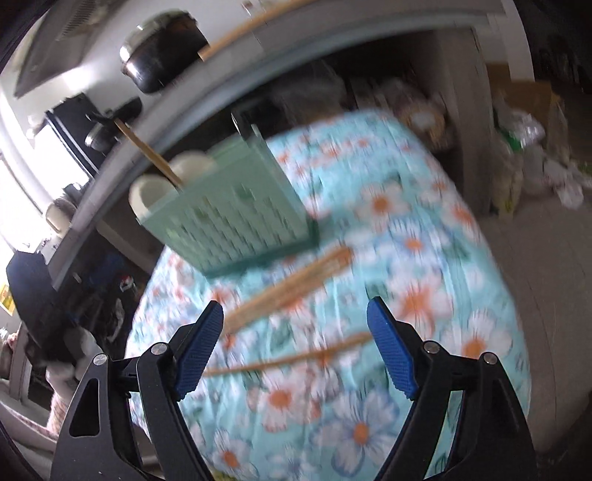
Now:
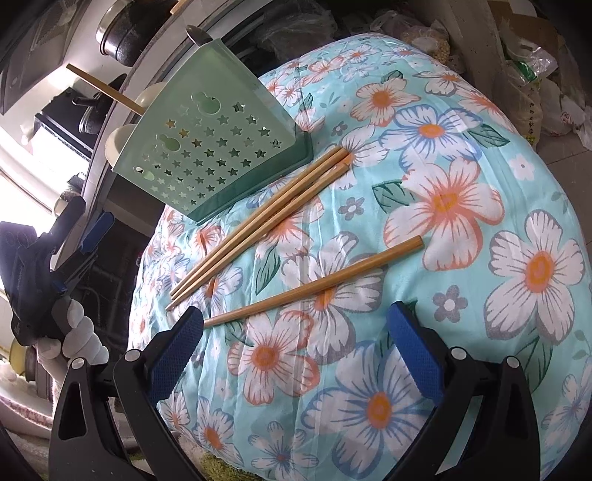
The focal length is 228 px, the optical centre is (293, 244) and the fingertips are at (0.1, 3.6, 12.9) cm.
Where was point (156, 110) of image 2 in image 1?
[197, 189]
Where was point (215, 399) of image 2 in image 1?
[235, 429]
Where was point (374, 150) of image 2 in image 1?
[369, 253]
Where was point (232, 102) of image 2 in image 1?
[264, 196]
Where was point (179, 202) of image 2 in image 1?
[197, 262]
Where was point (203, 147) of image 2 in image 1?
[229, 224]
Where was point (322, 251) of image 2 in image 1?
[325, 328]
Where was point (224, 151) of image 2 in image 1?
[247, 231]
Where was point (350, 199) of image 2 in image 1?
[347, 290]
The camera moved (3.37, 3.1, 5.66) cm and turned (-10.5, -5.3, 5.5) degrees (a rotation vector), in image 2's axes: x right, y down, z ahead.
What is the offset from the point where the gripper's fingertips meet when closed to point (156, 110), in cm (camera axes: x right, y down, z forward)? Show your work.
Match in image 1: (197, 189)
Lens distortion: too large to triangulate
Depth by eye ≈ 14.6 cm
Right of the camera ≈ -11.9 cm
Down from the camera ≈ -11.6 cm
Offset = (right, down, depth) - fingertips = (-11.9, -11.6, 14.6) - (0.1, 3.6, 12.9) = (-12.0, -15.2, 1.7) cm
If I closed now, would that point be between the fingertips? no
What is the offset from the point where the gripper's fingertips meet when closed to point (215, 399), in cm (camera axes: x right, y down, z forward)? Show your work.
Match in image 1: (235, 429)
Lens distortion: large, but it has little effect on this depth
Without the rotation = (235, 429) rotated by (10.5, 5.3, -5.5) degrees = (276, 369)
Parallax in x = 276 - 215 = 61 px
Pixels from centre = 276 - 293 = -17 px
Depth = (focal length · move right - pixels from centre · move ahead) / parallax = (228 · 3.37 - (-17) · 5.66) / 61 = (768.36 - (-96.22)) / 61 = 864.58 / 61 = 14.2 cm
Right of the camera ≈ -6.1 cm
Down from the camera ≈ 12.3 cm
Offset = (right, down, depth) - fingertips = (-6.1, 12.3, 14.2) - (0.1, 3.6, 12.9) = (-6.2, 8.7, 1.3) cm
If I closed now, would that point be between the fingertips? no
